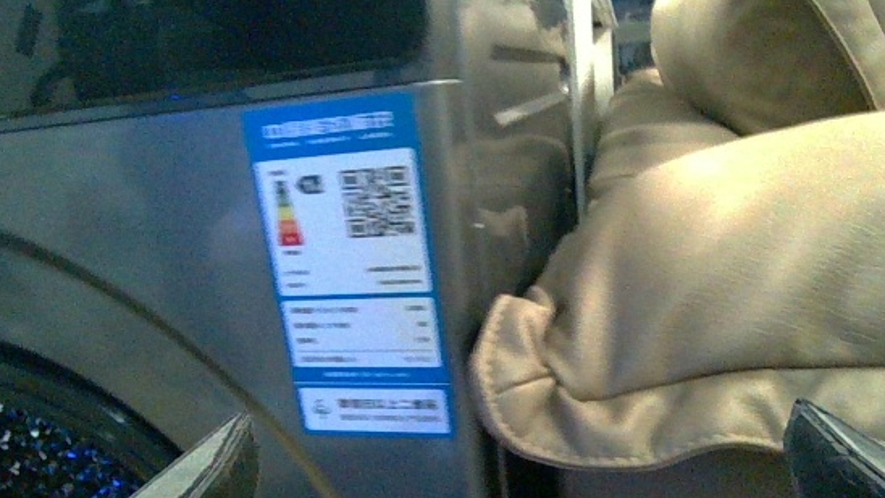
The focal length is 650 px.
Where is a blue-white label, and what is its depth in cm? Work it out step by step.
Location: (357, 262)
Edge pixels: (327, 102), (375, 433)
Size in the image = sqrt((375 - 327)^2 + (433 - 102)^2) = 334 px
Actual size: about 13.2 cm
Depth = focal length * actual size / size in the image = 650 * 13.2 / 334 = 25.7 cm
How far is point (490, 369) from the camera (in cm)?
22.7
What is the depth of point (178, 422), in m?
0.29
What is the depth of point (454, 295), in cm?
23.9
